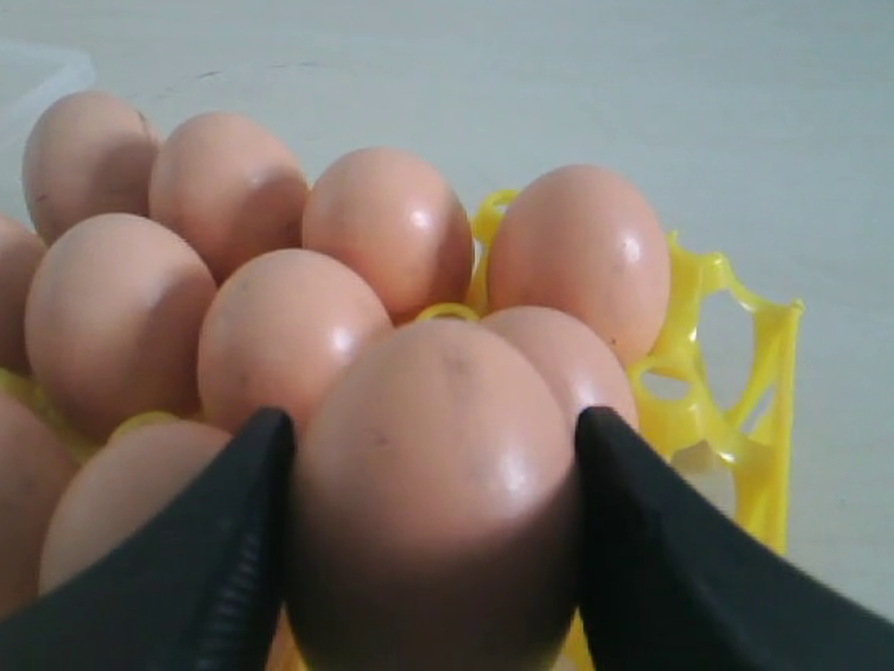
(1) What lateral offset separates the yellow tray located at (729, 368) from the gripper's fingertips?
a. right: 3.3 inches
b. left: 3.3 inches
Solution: a
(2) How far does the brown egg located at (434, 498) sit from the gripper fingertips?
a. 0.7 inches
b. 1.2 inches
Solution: b
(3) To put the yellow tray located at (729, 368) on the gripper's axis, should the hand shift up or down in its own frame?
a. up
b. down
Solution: b
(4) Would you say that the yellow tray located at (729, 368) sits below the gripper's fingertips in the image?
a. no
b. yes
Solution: a
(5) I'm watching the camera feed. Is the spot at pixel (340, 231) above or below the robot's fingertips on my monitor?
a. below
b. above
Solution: b
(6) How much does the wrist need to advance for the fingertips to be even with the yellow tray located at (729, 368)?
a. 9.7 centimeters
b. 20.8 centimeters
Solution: a
